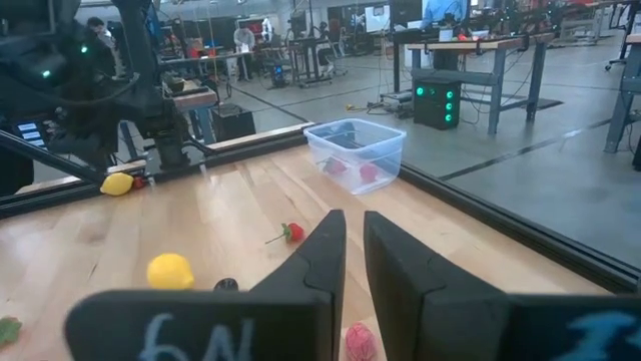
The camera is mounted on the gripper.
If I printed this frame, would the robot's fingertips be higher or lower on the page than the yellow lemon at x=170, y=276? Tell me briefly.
In the frame, the robot's fingertips appear higher than the yellow lemon at x=170, y=276.
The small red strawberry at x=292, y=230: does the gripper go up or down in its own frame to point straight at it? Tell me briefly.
It's down.
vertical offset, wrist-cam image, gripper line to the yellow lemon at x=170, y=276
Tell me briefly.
Go 174 millimetres down.
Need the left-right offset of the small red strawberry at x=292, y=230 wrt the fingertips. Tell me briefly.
Best guess: 53 millimetres to the left.
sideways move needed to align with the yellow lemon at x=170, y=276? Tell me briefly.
Maybe 183 millimetres to the left.
